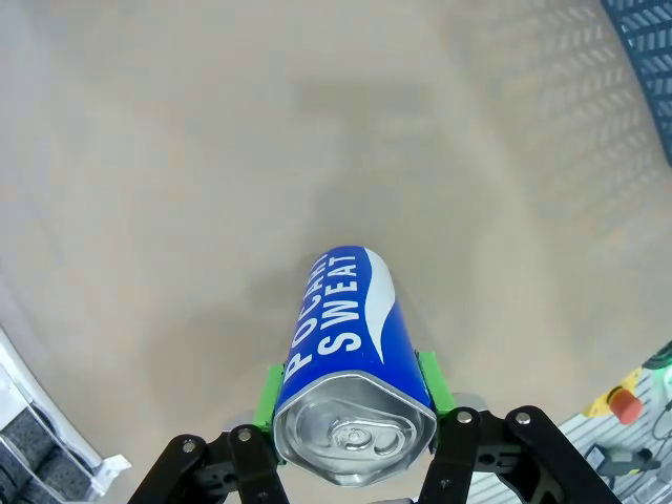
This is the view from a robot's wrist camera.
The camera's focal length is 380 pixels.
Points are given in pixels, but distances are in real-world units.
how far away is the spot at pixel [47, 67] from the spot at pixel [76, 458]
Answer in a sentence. That's roughly 34.7 centimetres.
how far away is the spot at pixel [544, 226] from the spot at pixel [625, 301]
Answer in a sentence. That's roughly 11.4 centimetres.
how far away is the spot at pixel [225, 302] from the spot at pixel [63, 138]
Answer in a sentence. That's roughly 17.2 centimetres.
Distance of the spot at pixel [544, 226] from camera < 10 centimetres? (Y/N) N
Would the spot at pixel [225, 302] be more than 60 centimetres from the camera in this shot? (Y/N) N
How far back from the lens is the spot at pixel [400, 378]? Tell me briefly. 11.1 centimetres.
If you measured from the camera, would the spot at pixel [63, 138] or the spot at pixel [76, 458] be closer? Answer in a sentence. It's the spot at pixel [63, 138].
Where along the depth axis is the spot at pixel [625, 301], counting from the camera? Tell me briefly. 25.1 centimetres, roughly.
